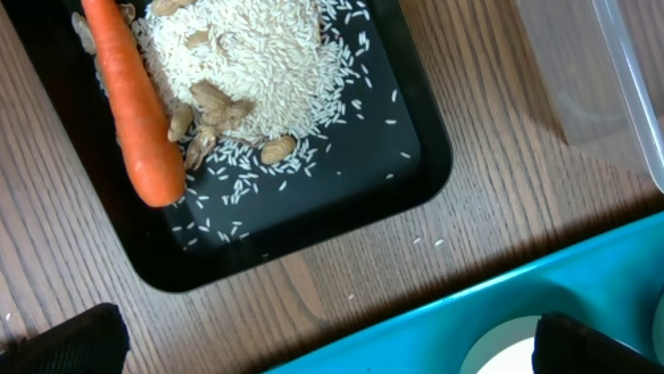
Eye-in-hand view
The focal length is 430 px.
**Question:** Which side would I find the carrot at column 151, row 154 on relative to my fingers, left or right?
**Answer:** left

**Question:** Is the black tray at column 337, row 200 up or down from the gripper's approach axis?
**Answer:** down

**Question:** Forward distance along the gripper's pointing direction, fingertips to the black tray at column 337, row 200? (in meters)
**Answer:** roughly 0.163 m

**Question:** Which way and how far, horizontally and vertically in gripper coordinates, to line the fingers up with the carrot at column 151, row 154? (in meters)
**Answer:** left by 0.099 m and down by 0.022 m

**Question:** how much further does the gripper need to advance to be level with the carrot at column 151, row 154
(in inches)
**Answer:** roughly 5.9 in

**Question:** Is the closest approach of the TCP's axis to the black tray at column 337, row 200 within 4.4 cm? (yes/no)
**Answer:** no

